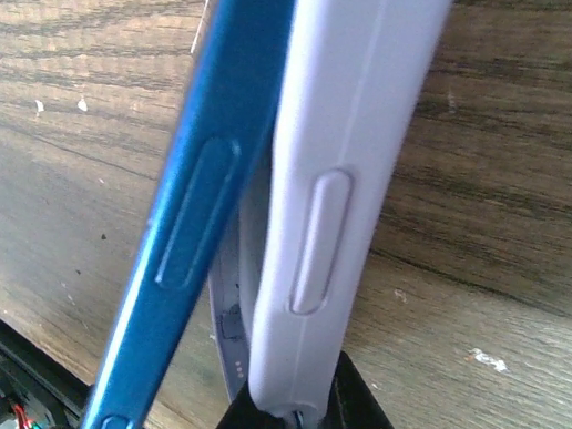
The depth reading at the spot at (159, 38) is 5.0 in.
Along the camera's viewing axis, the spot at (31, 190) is 8.8 in out.
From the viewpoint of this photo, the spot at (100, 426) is 3.1 in away.
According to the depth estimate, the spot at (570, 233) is 3.2 in from the camera.
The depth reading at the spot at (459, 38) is 3.2 in.
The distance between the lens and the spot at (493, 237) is 3.6 in.
